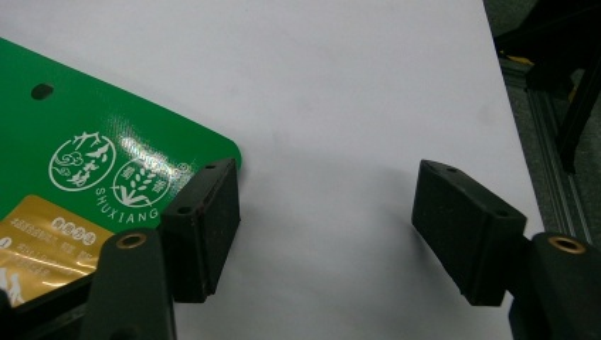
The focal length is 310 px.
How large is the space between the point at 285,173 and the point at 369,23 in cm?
10.2

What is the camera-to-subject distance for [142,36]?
148mm

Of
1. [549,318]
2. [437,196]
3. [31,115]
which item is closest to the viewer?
[549,318]

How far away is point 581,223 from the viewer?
2.555 feet

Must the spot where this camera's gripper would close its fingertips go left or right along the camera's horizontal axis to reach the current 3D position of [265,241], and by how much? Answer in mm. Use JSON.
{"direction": "left", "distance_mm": 20}

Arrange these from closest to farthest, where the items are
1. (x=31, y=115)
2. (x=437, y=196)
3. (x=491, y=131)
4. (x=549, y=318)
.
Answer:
(x=549, y=318) → (x=437, y=196) → (x=31, y=115) → (x=491, y=131)

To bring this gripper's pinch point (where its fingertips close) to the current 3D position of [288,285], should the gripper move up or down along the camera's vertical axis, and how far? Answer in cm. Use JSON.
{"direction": "down", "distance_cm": 2.9}

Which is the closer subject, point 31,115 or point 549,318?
point 549,318

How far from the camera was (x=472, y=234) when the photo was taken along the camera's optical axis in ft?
0.222

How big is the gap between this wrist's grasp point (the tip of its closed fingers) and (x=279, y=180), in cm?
1.6

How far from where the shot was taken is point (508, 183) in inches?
4.67

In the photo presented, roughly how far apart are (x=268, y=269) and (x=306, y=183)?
3.4 centimetres

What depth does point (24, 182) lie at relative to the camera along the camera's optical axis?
0.098 m

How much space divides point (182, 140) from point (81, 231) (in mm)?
41

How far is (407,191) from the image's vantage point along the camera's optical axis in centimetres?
11.4

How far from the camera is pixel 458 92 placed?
14.1 centimetres

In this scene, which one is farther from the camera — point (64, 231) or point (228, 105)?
point (228, 105)

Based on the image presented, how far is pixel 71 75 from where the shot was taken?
117 millimetres

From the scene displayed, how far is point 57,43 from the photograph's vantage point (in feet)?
0.465

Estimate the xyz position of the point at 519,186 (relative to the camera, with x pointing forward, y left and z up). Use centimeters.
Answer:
(11.8, -8.5, -0.6)

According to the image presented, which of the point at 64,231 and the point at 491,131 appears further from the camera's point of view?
the point at 491,131

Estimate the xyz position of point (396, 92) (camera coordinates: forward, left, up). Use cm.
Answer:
(13.9, -4.3, 3.5)

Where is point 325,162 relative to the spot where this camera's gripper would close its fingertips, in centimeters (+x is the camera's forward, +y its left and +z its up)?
(0.6, -0.1, 0.9)

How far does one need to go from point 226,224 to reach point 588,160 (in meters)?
1.163

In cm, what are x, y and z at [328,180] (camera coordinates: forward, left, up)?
(11.5, -1.0, -0.4)

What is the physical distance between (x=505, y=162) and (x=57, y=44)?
0.668ft
